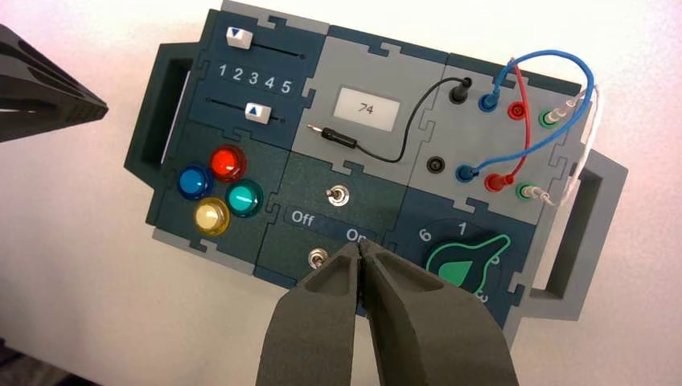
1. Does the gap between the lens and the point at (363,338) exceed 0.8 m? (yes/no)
No
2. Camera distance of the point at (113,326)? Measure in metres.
About 0.408 m
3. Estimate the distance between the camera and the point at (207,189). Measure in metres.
About 0.294 m
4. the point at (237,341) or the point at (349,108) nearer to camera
The point at (349,108)
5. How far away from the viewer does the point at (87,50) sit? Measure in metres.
About 0.422 m
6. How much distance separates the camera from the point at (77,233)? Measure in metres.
About 0.418 m
